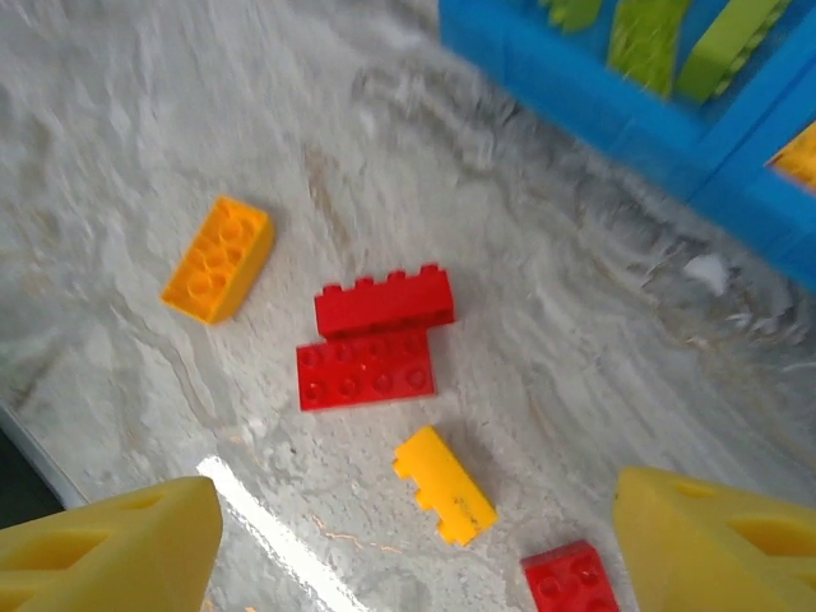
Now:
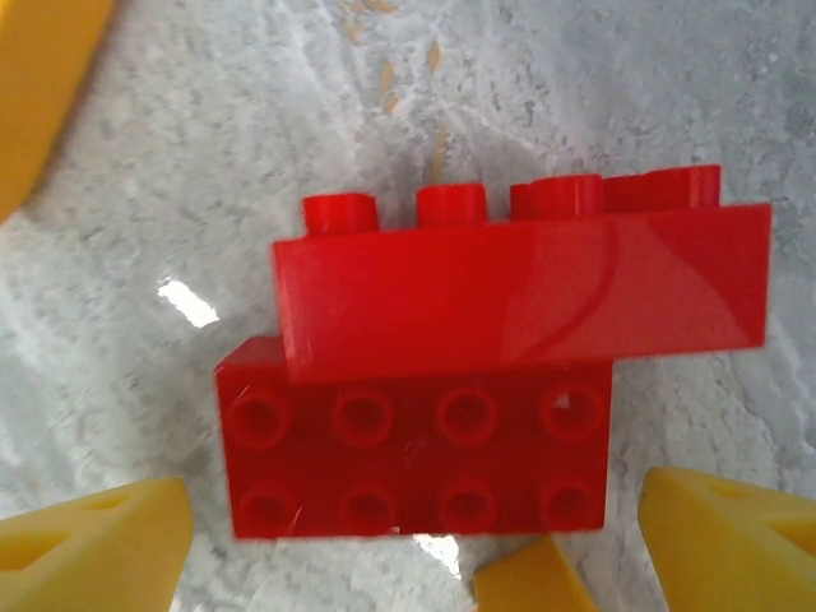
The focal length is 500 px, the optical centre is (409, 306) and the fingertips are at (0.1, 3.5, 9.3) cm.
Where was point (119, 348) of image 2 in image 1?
[259, 363]
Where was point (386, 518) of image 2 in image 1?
[354, 391]
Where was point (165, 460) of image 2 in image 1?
[273, 407]
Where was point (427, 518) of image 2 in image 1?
[369, 390]
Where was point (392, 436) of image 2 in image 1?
[353, 359]
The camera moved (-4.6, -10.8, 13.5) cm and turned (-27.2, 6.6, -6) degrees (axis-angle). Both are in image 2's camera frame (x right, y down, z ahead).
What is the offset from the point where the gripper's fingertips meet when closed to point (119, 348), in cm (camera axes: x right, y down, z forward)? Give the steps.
In image 1: (259, 363)
Lens distortion: small
Without the rotation = (259, 363) rotated by (27.2, -6.6, 6) degrees = (187, 92)
Disparity in y = 92 - 348 = -256 px
Pixels from centre = 92 - 306 = -214 px
Depth = (focal length × move down - pixels from centre × move ahead) / disparity = (500 × (-10.8) - (-214) × 13.5) / (-256) = (-5400 - (-2889)) / (-256) = -2511 / (-256) = 9.8 cm
Right of the camera = (x - centre x) × depth / focal length = (119 - 409) × 9.8 / 500 = -5.7 cm
Down from the camera = (y - centre y) × depth / focal length = (348 - 306) × 9.8 / 500 = 0.8 cm
From the fingertips = (right, down, depth) - fingertips = (-5.7, 0.8, 9.8) - (0.1, 3.5, 9.3) = (-5.8, -2.7, 0.5) cm
Between the fingers? no
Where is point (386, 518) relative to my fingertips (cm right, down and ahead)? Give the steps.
In image 1: (354, 391)
Lens distortion: small
Without the rotation = (354, 391) rotated by (27.2, -6.6, 6) degrees = (294, 137)
Disparity in y = 137 - 518 = -381 px
Pixels from centre = 137 - 306 = -169 px
Depth = (focal length × move down - pixels from centre × move ahead) / disparity = (500 × (-10.8) - (-169) × 13.5) / (-381) = (-5400 - (-2281.5)) / (-381) = -3118.5 / (-381) = 8.2 cm
Right of the camera = (x - centre x) × depth / focal length = (386 - 409) × 8.2 / 500 = -0.4 cm
Down from the camera = (y - centre y) × depth / focal length = (518 - 306) × 8.2 / 500 = 3.5 cm
From the fingertips = (right, down, depth) - fingertips = (-0.4, 3.5, 8.2) - (0.1, 3.5, 9.3) = (-0.5, 0.0, -1.1) cm
Between the fingers? yes
